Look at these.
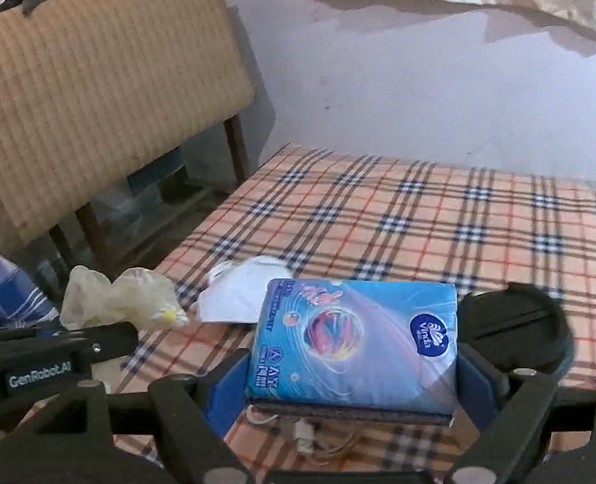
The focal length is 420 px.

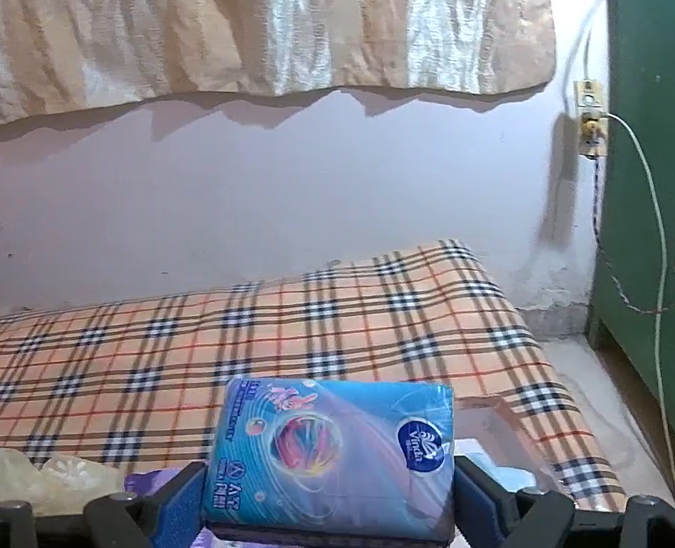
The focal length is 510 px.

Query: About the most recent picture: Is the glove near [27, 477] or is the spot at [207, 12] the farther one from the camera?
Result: That's the spot at [207, 12].
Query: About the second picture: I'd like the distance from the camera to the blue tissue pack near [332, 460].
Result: That's 12.2 centimetres.
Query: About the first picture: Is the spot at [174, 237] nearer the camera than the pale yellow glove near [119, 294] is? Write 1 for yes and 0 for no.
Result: 0
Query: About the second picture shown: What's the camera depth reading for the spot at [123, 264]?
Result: It's about 111.2 centimetres away.
